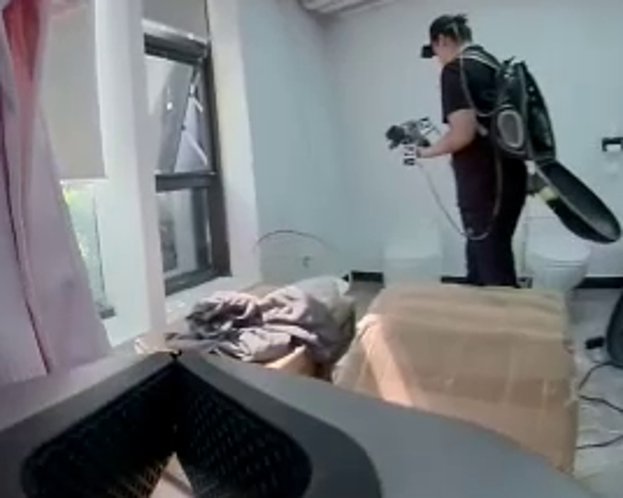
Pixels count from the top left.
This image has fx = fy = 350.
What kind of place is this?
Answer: An indoor room with white walls
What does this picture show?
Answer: A person in dark clothes and a cap, wearing a backpack-like rig and holding a device, stands in a white-walled room with a window, a large brown box and a pile of grey cloth.
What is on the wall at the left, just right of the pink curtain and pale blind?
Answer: It is a dark-framed window with its upper pane tilted open.
I'm wondering how far the spot at (284, 98) is from the cardboard box at (470, 357).
Answer: 2.02 m.
the depth at the spot at (412, 173)?
Answer: 3.09 m.
